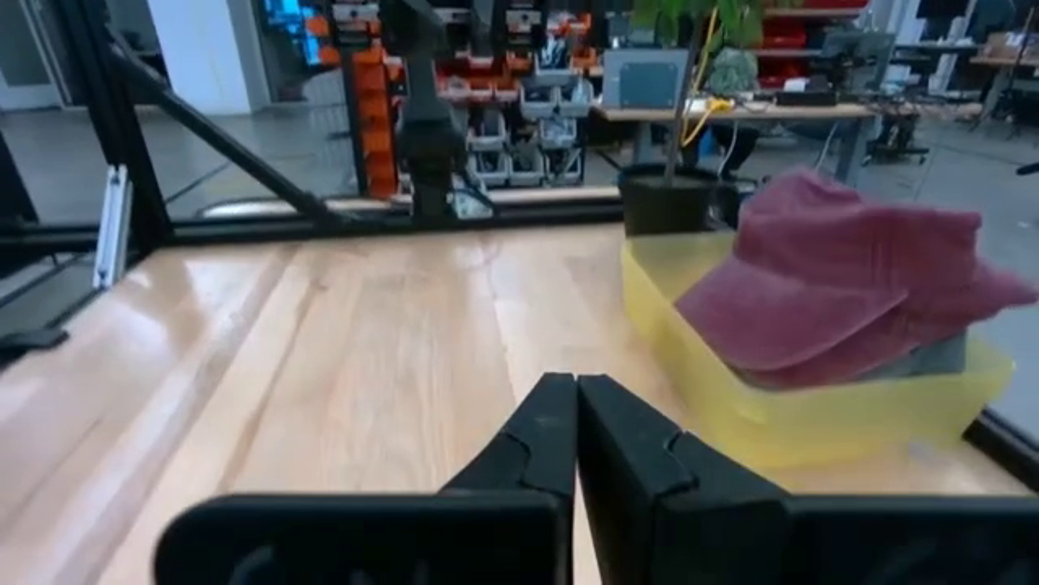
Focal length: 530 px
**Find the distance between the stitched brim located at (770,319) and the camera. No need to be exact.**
36 cm.

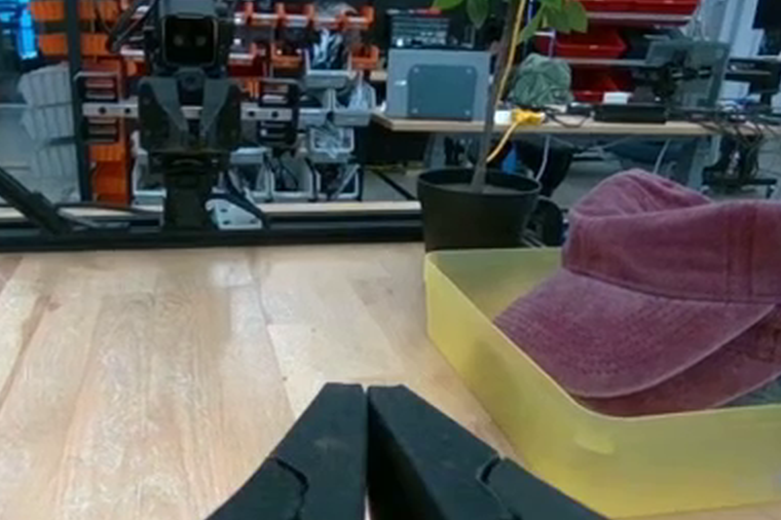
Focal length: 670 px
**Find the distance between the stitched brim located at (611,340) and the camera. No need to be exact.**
38 cm.

